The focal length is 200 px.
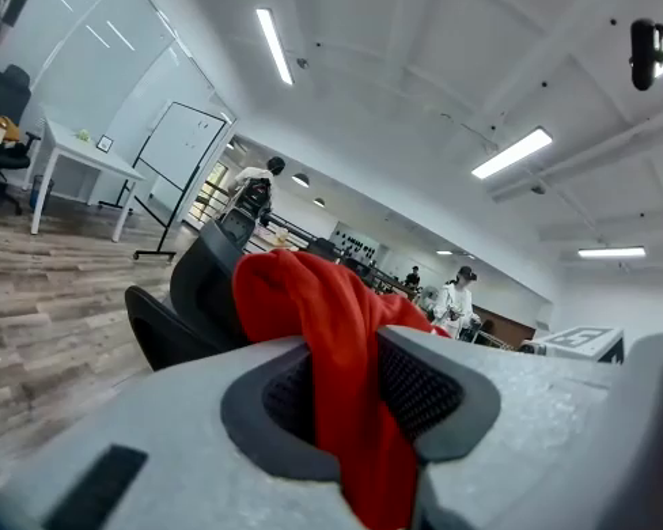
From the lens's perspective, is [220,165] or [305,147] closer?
[305,147]

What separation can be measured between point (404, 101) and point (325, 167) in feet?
6.381

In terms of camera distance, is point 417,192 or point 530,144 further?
point 417,192

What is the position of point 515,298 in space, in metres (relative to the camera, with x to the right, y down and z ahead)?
(5.291, 1.202, 4.690)

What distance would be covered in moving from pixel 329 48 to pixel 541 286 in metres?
6.786

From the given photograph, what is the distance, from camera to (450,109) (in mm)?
2371

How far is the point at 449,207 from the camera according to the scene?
361.7 centimetres

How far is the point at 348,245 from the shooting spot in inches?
243.14

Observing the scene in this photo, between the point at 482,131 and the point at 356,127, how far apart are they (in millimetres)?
2429

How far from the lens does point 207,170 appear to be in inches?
153.83

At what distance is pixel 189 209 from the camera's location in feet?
13.790

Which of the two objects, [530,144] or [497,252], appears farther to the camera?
[497,252]

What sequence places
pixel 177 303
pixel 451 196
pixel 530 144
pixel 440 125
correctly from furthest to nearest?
pixel 451 196 > pixel 440 125 > pixel 530 144 > pixel 177 303

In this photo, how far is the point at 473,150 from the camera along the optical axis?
9.293 feet

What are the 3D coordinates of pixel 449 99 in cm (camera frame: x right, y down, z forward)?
(179.0, -251.6, 220.9)

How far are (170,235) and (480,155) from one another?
5855mm

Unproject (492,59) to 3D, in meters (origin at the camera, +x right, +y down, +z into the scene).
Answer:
(1.870, -2.374, 1.212)

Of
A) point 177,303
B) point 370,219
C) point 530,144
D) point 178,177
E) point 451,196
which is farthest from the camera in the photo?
point 370,219

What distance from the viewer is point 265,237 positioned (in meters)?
3.205

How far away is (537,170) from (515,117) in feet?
3.574

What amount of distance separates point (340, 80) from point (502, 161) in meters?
3.227

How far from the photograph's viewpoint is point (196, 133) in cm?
195.5

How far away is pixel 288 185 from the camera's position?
629.1 cm
